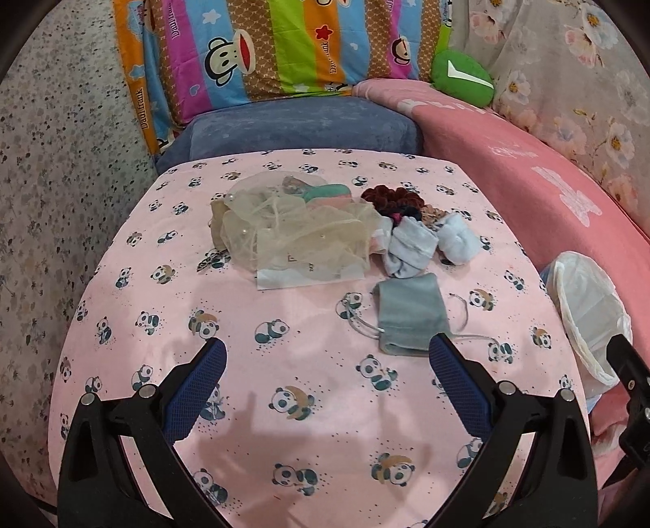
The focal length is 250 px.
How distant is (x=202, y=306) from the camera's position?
0.786ft

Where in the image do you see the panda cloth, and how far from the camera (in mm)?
[284, 325], 231 mm

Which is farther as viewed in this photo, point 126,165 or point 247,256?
point 126,165

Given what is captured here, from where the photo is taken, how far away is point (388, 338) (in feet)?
0.687

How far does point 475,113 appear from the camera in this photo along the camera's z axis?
2.370 feet

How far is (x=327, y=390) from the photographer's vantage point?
0.191 meters

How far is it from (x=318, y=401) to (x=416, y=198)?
284mm

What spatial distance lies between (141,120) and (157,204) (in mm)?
528

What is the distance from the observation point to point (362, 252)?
0.704ft

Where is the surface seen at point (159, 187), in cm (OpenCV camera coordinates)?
(-34.1, -15.7, 41.1)

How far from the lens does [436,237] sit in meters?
0.264

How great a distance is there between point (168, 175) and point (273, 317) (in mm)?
428

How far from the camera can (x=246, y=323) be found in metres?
0.231

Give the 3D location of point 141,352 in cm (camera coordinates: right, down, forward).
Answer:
(-19.3, 9.3, 19.8)

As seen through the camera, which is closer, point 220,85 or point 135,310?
point 135,310

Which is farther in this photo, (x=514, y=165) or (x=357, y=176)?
(x=514, y=165)

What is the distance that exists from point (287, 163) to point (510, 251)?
41.2 centimetres

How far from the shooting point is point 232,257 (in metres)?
0.284
